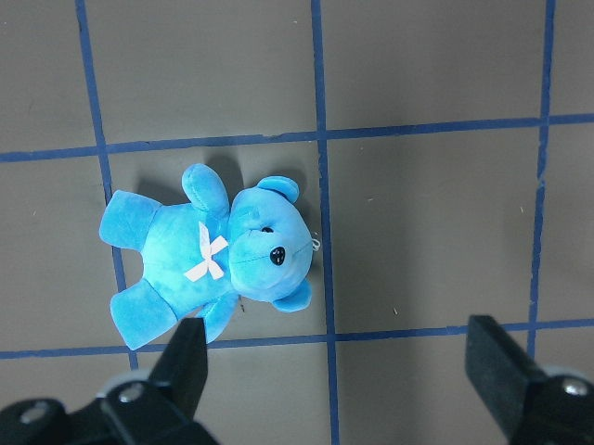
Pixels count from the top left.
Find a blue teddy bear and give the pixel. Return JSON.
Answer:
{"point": [214, 255]}
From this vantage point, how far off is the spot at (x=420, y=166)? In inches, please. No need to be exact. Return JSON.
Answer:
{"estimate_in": 18}
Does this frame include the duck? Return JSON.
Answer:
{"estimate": false}
